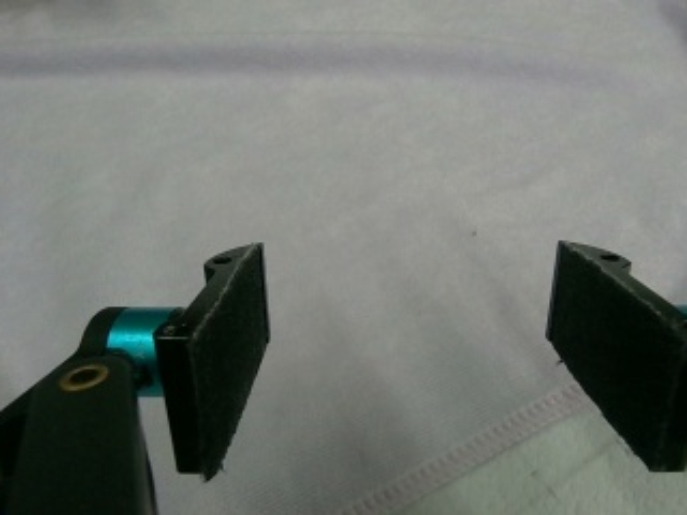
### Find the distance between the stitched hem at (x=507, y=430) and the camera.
Approximately 126 mm.

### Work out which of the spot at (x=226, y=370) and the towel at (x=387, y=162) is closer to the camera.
The spot at (x=226, y=370).

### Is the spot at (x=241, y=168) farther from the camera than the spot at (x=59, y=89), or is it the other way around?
The spot at (x=59, y=89).

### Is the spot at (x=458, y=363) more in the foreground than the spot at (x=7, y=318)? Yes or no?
Yes.

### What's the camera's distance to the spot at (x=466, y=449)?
Approximately 125 mm.

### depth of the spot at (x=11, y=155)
Approximately 217 mm.

